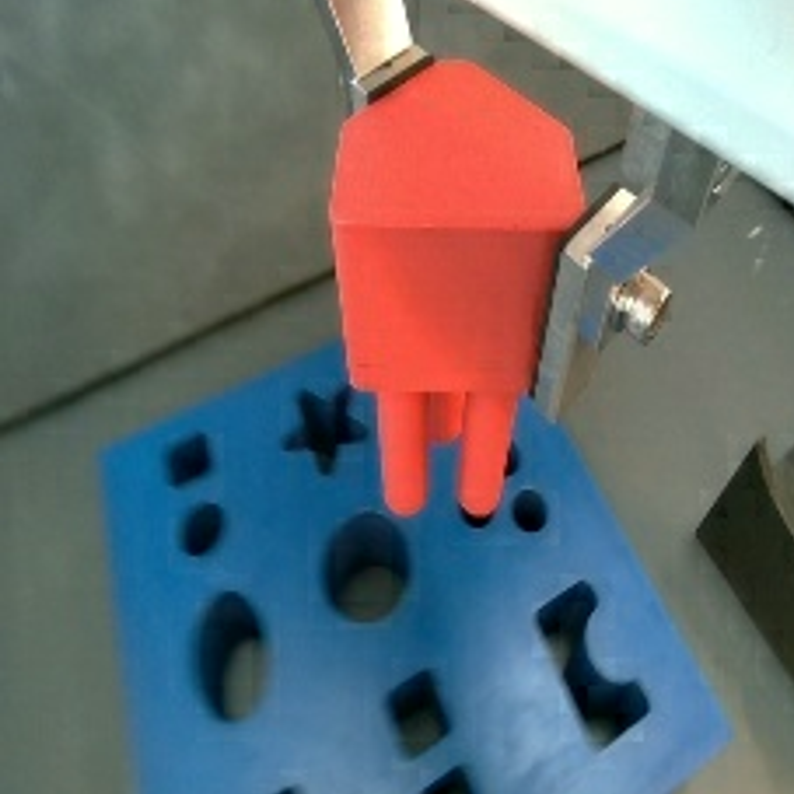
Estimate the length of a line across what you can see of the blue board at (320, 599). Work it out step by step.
True size: about 24.9 cm
Edge pixels: (117, 599), (655, 599)
Apparent size = 655 - 117 = 538 px
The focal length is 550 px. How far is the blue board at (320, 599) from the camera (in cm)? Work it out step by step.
Distance = focal length * true size / apparent size = 550 * 24.9 / 538 = 25.5 cm
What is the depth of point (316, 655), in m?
0.240
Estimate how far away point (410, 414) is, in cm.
15.7
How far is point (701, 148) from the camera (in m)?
0.089
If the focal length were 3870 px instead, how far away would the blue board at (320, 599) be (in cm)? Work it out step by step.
Distance = focal length * true size / apparent size = 3870 * 24.9 / 538 = 179.1 cm
